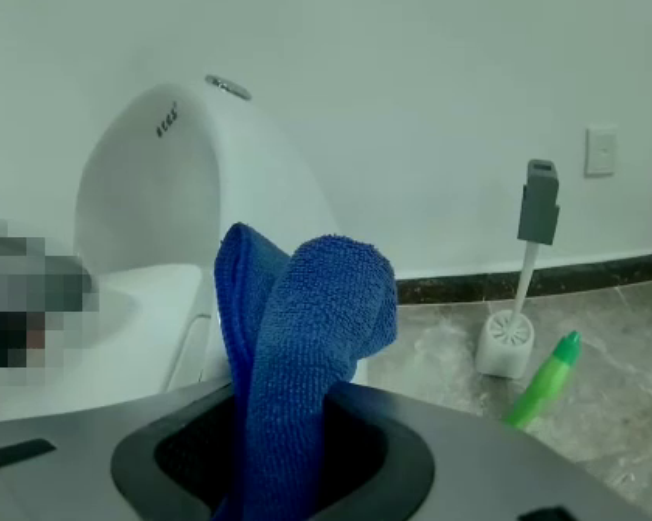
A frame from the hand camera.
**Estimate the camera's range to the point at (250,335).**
The point at (250,335) sits about 90 mm away.

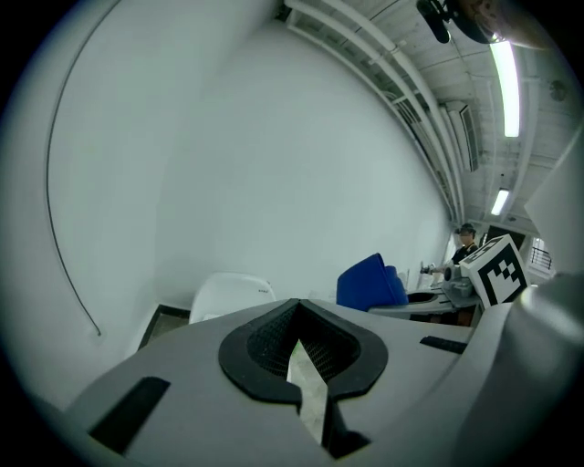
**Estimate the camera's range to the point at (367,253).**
The point at (367,253) sits about 1389 mm away.

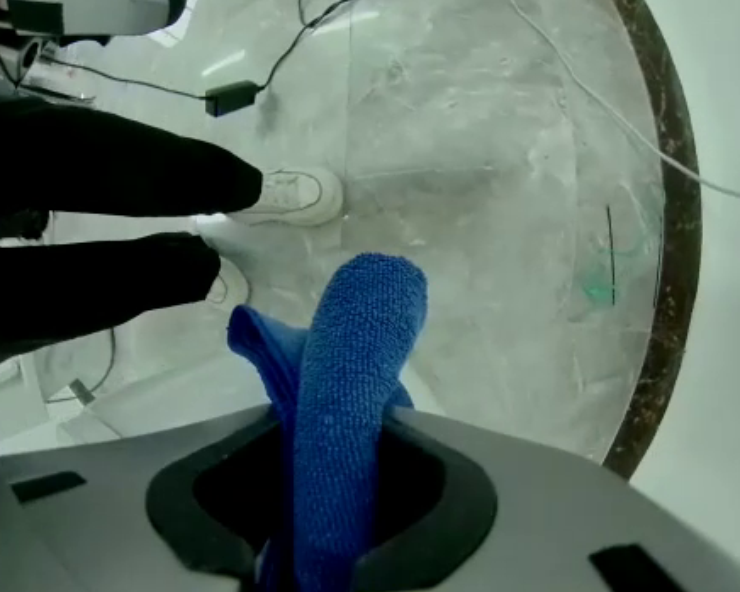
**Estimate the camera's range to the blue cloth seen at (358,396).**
The blue cloth seen at (358,396) sits about 74 mm away.

